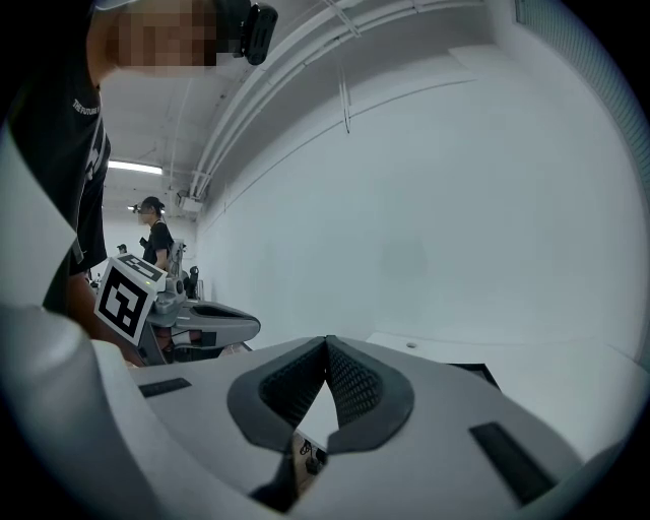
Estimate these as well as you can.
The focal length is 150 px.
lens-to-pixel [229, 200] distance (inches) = 84.5
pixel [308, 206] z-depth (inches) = 40.5
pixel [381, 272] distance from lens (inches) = 28.1
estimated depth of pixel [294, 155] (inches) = 45.8
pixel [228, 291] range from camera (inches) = 79.2
